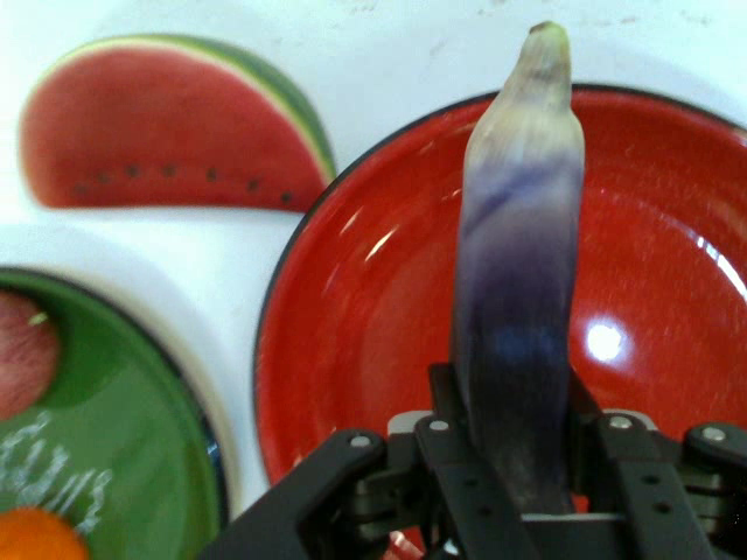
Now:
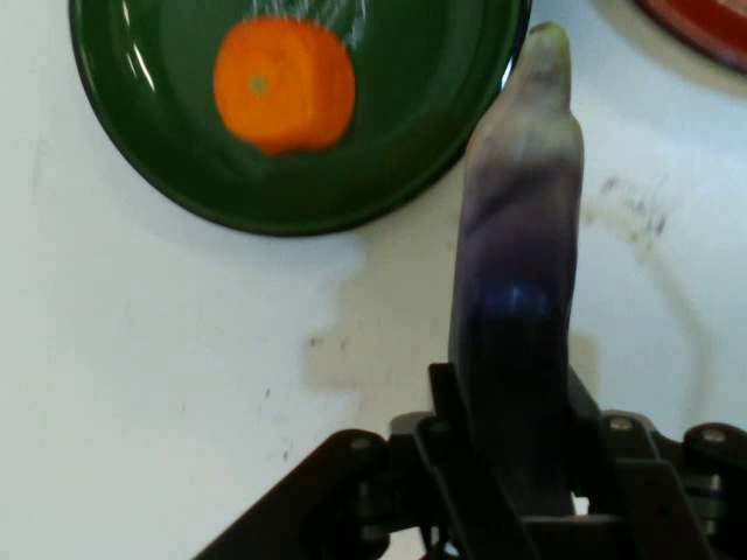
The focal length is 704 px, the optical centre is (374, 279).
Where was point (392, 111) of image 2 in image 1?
out of view
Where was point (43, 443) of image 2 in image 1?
out of view
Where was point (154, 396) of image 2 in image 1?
out of view
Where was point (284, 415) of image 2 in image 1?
out of view
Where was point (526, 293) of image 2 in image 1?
moved
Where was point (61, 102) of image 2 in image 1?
out of view
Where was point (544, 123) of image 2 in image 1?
moved
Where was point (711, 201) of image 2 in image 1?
out of view
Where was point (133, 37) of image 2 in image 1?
out of view
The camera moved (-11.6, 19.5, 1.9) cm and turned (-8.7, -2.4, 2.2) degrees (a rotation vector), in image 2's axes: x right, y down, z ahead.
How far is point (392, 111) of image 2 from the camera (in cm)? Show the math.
Same point in image 1: out of view, so can't triangulate
Depth ≈ 34.9 cm
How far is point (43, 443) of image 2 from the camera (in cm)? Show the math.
Same point in image 1: out of view, so can't triangulate
Depth ≈ 43.3 cm
